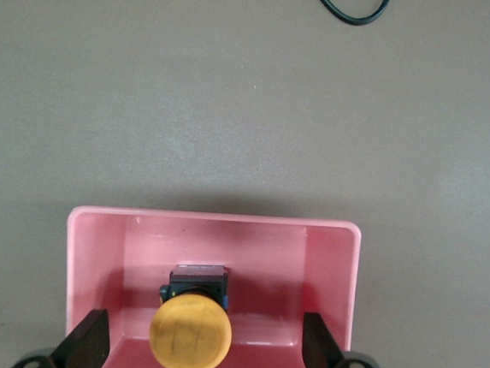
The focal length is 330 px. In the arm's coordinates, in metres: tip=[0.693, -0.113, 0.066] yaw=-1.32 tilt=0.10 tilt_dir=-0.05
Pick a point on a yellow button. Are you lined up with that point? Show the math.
Yellow button: pixel (191, 331)
Spot straight below the gripper: (208, 320)
Gap right in the image ≈ -0.008 m
Gap up in the image ≈ -0.001 m
Image right, in the arm's axes = (cos(yaw), sin(yaw)) = (cos(-1.32), sin(-1.32)) = (0.248, -0.969)
Image up, in the arm's axes = (-sin(yaw), cos(yaw)) = (0.969, 0.248)
Move = gap right × image right + gap up × image up = -0.008 × (0.248, -0.969) + (-0.001) × (0.969, 0.248) = (-0.003, 0.008) m
Target = tip + move = (0.693, -0.113) + (-0.003, 0.008) = (0.690, -0.105) m
Distance to move = √((-0.003)² + 0.008²) = 0.009 m
Lined up (within 0.02 m)? 0.009 < 0.02, so yes
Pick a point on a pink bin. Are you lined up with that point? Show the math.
Pink bin: pixel (292, 267)
Spot straight below the gripper: (208, 320)
Gap right in the image ≈ 0.057 m
Gap up in the image ≈ 0.009 m
Image right, in the arm's axes = (cos(yaw), sin(yaw)) = (cos(-1.32), sin(-1.32)) = (0.248, -0.969)
Image up, in the arm's axes = (-sin(yaw), cos(yaw)) = (0.969, 0.248)
Move = gap right × image right + gap up × image up = 0.057 × (0.248, -0.969) + 0.009 × (0.969, 0.248) = (0.023, -0.053) m
Target = tip + move = (0.693, -0.113) + (0.023, -0.053) = (0.716, -0.166) m
Distance to move = √(0.023² + (-0.053)²) = 0.058 m
Lined up (within 0.02 m)? 0.058 ≥ 0.02, so no
